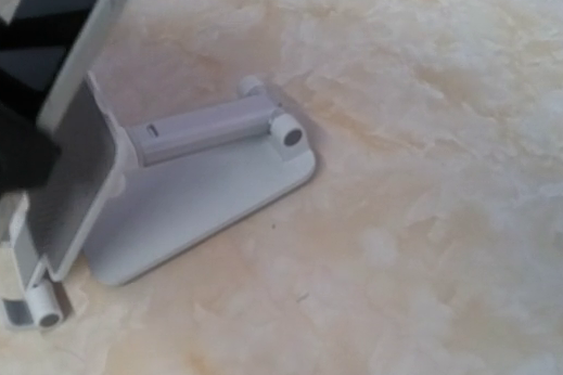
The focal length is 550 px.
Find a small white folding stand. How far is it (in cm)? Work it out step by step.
Position in the image: (133, 195)
Edges: (10, 237), (265, 90)
Apparent size = sqrt((265 - 10)^2 + (237 - 90)^2) = 294 px
Actual size: about 14.0 cm
Distance from the camera = focal length * actual size / apparent size = 550 * 14.0 / 294 = 26.2 cm
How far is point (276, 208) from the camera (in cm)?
24.0
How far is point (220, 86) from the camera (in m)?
0.294
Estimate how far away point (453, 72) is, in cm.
26.3
